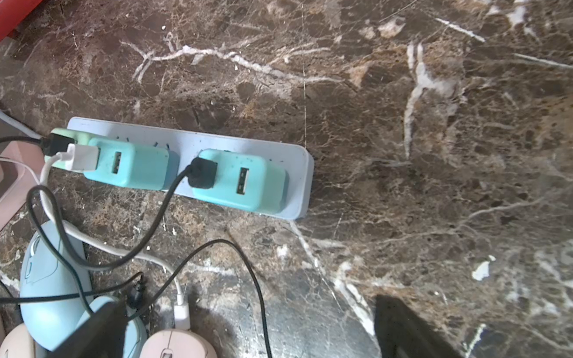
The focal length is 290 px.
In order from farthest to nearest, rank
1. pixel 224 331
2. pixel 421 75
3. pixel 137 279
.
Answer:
pixel 137 279 > pixel 224 331 > pixel 421 75

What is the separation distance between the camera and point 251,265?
0.22m

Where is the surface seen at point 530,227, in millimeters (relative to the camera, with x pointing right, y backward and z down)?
(128, -176, 23)

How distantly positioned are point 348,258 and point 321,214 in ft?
0.10

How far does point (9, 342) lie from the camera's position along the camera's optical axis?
10.15 inches

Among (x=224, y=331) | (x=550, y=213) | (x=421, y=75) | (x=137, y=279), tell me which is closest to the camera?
(x=550, y=213)

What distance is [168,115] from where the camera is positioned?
0.817 feet

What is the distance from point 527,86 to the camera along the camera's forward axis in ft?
0.59

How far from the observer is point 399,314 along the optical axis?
91mm

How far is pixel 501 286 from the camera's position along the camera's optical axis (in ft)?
0.58

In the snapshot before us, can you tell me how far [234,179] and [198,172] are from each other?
1.9 cm

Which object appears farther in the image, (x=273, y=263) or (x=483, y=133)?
(x=273, y=263)

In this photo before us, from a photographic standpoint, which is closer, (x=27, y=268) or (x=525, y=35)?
(x=525, y=35)

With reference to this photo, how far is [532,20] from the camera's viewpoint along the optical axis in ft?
0.59

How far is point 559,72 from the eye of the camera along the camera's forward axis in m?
0.18

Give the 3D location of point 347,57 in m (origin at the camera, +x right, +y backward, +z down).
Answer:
(0.042, -0.208, -0.081)

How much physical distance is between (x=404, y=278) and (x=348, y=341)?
0.05 metres

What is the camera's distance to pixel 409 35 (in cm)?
19.8

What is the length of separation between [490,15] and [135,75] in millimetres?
284

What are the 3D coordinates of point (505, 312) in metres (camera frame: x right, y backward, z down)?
(0.113, -0.177, 0.064)

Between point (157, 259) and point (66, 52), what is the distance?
0.854ft

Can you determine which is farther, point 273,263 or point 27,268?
point 27,268

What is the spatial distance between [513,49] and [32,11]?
1.646 ft
